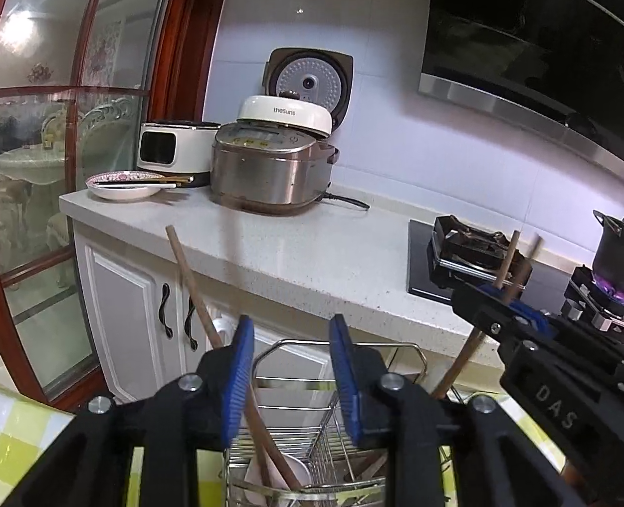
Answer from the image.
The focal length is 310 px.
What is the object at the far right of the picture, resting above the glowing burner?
It is a dark cooking pot.
Q: distance between the surface at (123, 53) and the counter at (293, 250)?
868 mm
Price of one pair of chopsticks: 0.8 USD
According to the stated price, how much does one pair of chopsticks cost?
0.8 USD
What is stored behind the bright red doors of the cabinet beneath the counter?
The cabinet doors beneath the counter are white rather than red, and they are closed, so the contents cannot be seen.
Depth check: is the surface at (270, 237) in front of the surface at (495, 408) from the camera's point of view? (Y/N)
N
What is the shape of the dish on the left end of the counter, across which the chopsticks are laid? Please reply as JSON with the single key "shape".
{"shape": "round"}
